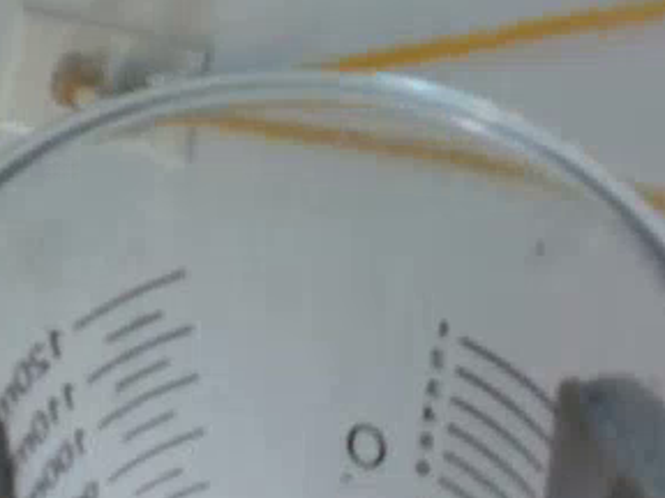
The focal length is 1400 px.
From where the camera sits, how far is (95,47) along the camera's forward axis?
73.4 cm

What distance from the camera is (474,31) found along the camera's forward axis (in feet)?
2.832

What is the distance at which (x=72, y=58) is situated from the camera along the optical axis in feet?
2.403

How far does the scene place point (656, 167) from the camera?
91.2 cm

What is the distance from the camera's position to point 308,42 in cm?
84.4

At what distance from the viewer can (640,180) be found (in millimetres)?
911

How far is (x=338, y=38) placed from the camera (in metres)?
0.848
